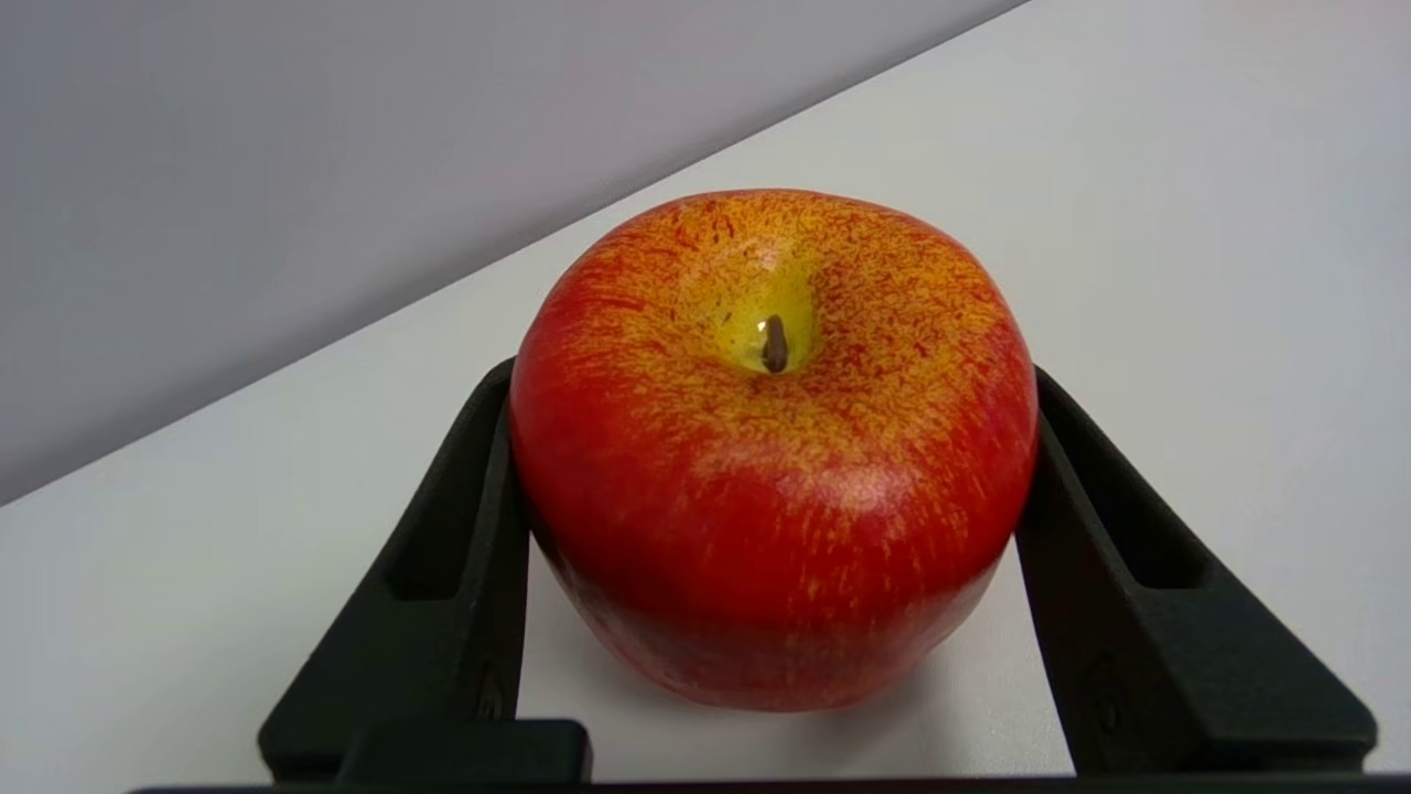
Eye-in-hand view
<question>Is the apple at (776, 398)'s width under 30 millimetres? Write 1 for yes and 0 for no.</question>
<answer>0</answer>
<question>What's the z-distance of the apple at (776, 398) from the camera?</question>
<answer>Around 8.2 centimetres.</answer>
